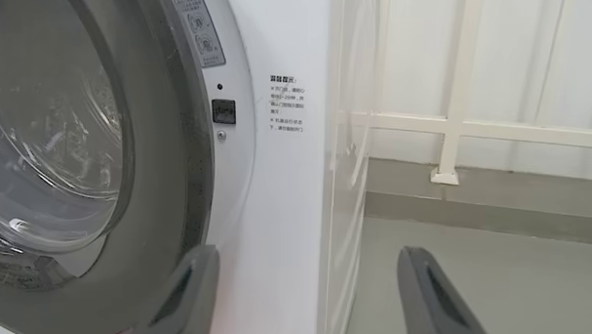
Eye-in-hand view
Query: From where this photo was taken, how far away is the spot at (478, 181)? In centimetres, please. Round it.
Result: That's 135 cm.
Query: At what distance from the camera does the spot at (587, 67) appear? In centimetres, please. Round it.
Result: Looks like 124 cm.
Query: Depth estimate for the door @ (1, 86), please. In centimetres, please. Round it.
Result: Depth: 54 cm.
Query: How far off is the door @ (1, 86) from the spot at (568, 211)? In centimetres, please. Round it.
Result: Around 120 cm, point to point.
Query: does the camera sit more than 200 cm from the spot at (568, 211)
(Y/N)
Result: N
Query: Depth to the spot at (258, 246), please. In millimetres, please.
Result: It's about 458 mm away.
